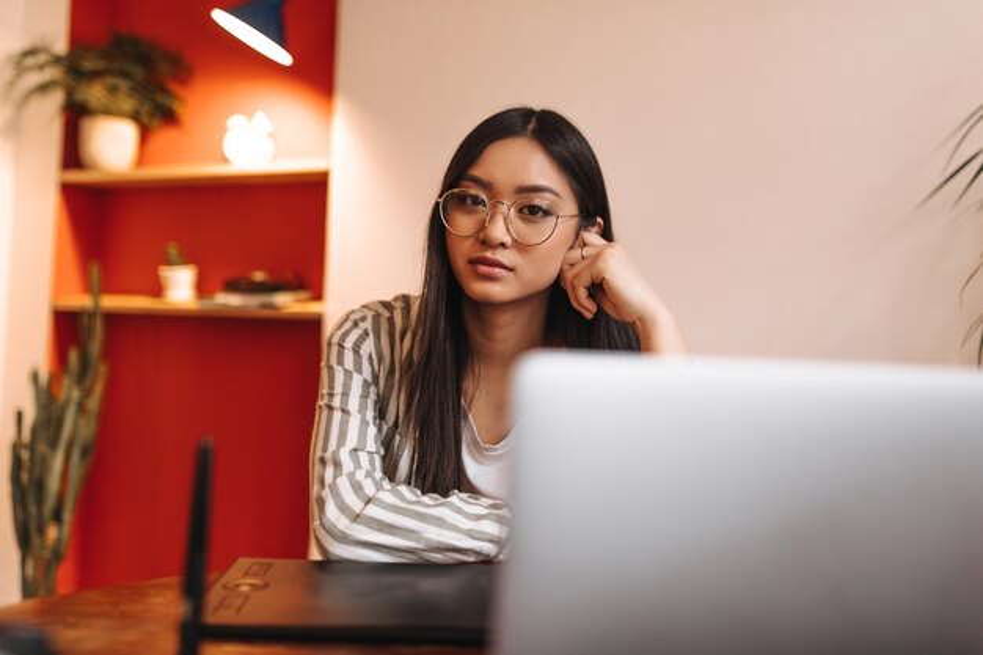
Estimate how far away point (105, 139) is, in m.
3.051
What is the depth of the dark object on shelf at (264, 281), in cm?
289.3
